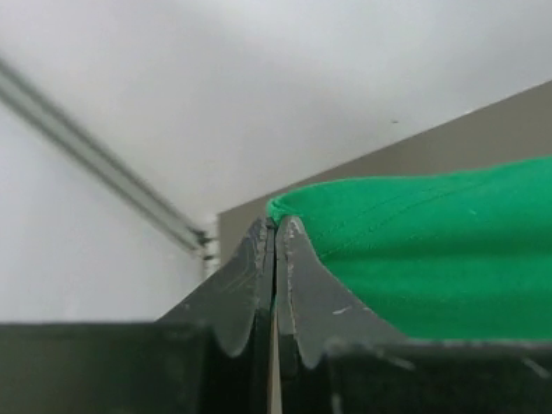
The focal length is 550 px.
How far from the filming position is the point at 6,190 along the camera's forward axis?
542 mm

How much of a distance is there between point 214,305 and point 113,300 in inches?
23.22

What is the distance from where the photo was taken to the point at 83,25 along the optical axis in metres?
0.539

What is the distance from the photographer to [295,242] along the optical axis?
0.400ft

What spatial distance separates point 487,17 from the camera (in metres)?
0.586

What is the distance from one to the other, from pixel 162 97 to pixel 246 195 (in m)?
0.217

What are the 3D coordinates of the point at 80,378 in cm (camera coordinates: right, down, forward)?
(-1.2, 1.0, 3.3)

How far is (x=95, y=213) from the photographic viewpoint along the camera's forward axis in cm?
66.0

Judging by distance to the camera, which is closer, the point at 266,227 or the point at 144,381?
the point at 144,381

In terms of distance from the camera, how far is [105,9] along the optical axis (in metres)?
0.528

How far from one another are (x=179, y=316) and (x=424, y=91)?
2.085ft

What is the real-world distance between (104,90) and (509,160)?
0.480 meters

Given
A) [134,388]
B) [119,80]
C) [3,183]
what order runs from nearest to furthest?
[134,388] < [3,183] < [119,80]

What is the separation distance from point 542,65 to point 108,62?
0.512m

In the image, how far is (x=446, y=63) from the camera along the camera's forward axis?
24.89 inches

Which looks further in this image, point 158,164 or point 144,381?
point 158,164

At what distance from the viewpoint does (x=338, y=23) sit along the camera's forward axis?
0.572m

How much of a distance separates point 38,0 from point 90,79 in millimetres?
104

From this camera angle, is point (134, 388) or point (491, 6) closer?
point (134, 388)

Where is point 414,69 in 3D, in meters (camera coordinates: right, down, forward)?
(0.164, -0.163, 0.635)

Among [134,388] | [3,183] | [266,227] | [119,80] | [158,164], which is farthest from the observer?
[158,164]

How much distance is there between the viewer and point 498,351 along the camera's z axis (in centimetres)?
3.4

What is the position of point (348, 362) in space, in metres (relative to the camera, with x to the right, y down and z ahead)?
(0.004, 0.009, 0.034)
